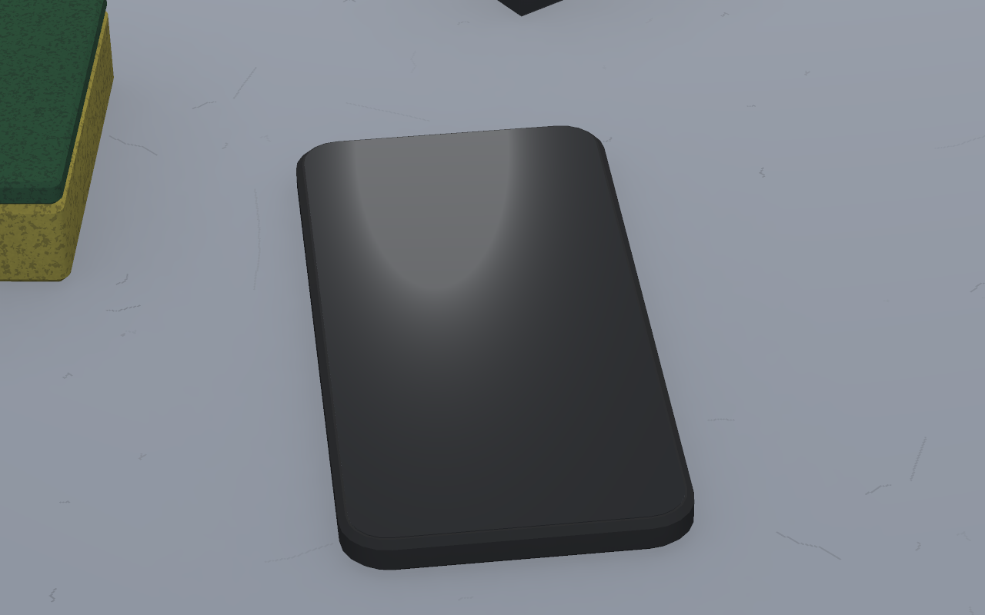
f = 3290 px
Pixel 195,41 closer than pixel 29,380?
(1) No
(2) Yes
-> 1
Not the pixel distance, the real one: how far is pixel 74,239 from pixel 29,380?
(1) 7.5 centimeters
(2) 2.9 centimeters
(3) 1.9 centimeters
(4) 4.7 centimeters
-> 4
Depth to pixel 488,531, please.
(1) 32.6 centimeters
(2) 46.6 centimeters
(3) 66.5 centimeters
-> 3
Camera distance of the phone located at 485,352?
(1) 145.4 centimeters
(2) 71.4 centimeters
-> 2
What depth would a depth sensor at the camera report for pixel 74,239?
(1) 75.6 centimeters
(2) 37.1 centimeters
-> 1
